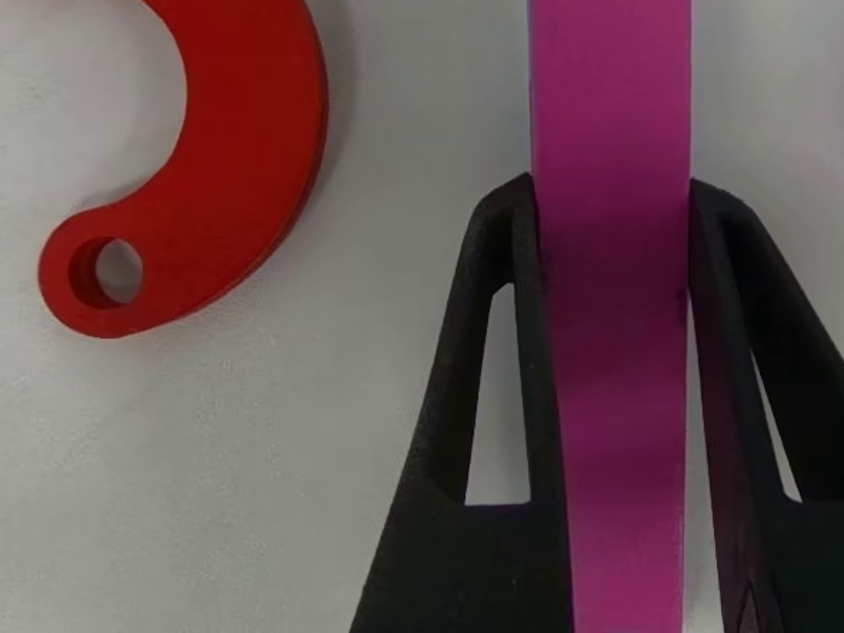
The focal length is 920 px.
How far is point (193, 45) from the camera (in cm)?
12.7
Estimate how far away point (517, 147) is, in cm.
14.0
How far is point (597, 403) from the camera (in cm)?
12.1
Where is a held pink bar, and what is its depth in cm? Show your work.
Location: (613, 172)
Edges: (537, 202), (689, 202)
Size in pixels = 689 - 537 = 152 px
Actual size ≈ 1.9 cm
Depth = focal length * actual size / size in pixels = 920 * 1.9 / 152 = 11.5 cm
